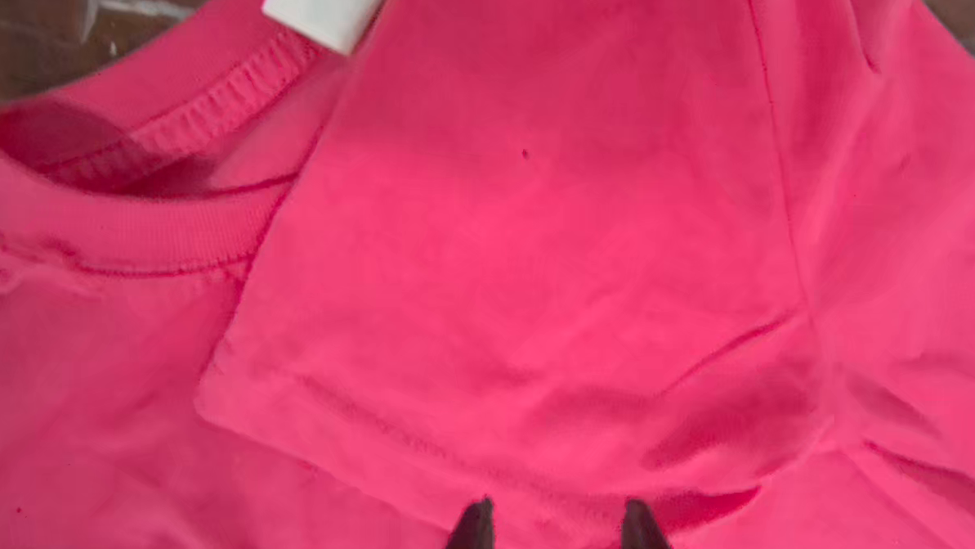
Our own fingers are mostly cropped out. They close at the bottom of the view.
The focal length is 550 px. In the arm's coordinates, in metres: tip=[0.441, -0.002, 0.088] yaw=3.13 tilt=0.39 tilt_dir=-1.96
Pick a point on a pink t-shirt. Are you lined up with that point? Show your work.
Pink t-shirt: pixel (659, 232)
Where the gripper would land: (514, 377)
Error right in the picture ≈ 0.044 m
Error up in the picture ≈ 0.041 m
Picture right, in the arm's axes = (cos(yaw), sin(yaw)) = (cos(3.13), sin(3.13)) = (-1.000, 0.012)
Picture up, in the arm's axes = (-sin(yaw), cos(yaw)) = (-0.012, -1.000)
Move = error right · picture right + error up · picture up = 0.044 · (-1.000, 0.012) + 0.041 · (-0.012, -1.000) = (-0.044, -0.040) m
Target = tip + move = (0.441, -0.002) + (-0.044, -0.040) = (0.397, -0.042) m
Distance to move = √((-0.044)² + (-0.040)²) = 0.059 m
Lined up (within 0.02 m)? 0.059 ≥ 0.02, so no
